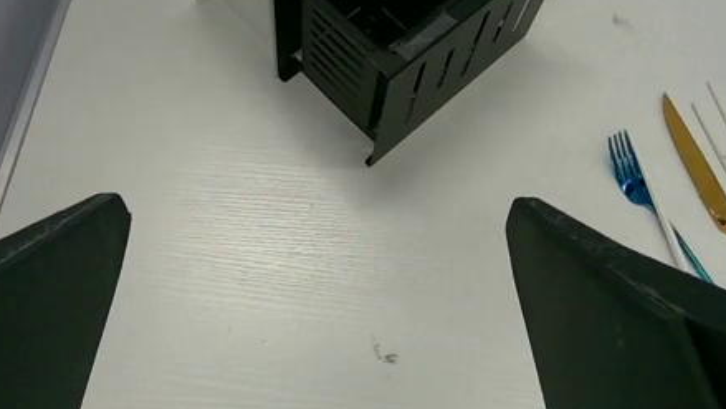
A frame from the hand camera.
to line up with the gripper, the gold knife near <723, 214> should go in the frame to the left.
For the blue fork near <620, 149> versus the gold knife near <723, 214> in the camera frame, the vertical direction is up.
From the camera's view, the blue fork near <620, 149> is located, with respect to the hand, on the right.
